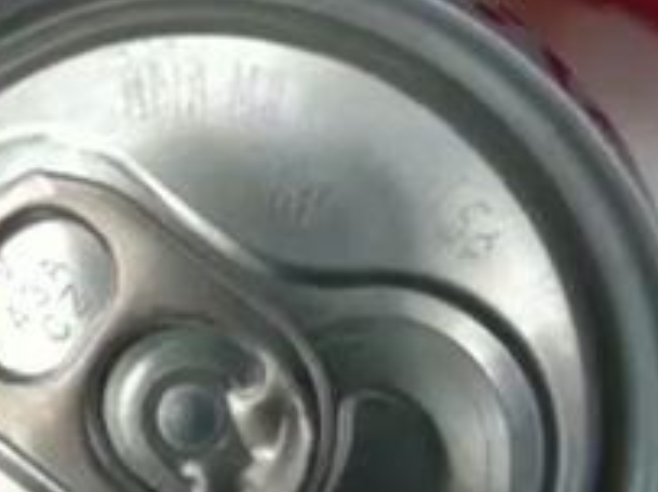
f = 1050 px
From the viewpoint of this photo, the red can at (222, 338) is 7.1 centimetres away.
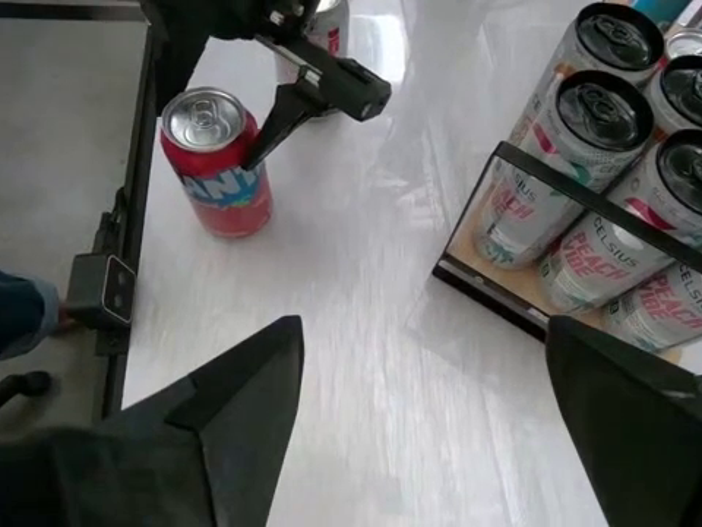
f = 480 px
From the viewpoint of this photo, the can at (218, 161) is 32.0 centimetres away.
